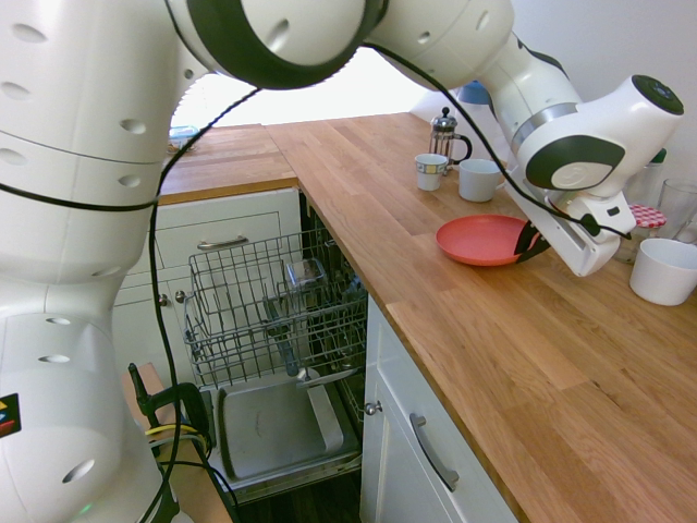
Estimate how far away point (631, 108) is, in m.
0.46
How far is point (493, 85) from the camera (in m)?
0.53
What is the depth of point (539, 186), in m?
0.52
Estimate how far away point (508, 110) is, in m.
0.53
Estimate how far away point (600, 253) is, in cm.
57.9
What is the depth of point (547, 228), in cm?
65.7
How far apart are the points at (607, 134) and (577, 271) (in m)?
0.23
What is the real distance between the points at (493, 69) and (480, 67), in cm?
16.7
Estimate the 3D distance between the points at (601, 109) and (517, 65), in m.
0.11
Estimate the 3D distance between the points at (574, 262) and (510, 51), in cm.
31.8
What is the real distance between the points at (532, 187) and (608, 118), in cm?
20.4
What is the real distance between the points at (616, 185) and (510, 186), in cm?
18.1
